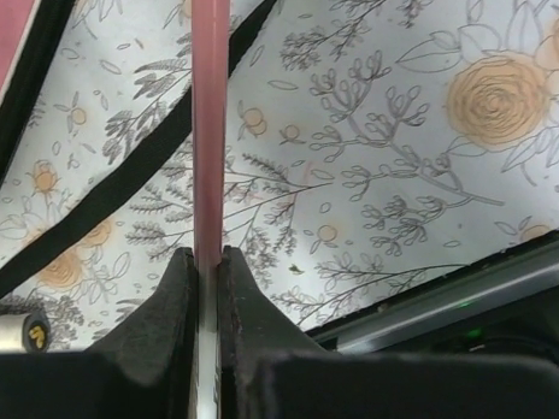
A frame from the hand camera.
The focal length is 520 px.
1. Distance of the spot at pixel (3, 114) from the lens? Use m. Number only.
0.270
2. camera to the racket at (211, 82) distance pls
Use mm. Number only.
97
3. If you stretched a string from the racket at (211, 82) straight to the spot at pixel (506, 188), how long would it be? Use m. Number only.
0.188
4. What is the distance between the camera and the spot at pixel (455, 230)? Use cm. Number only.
25.7
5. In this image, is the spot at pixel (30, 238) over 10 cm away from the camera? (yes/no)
Yes.
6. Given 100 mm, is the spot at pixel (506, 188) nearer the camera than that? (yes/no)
No.
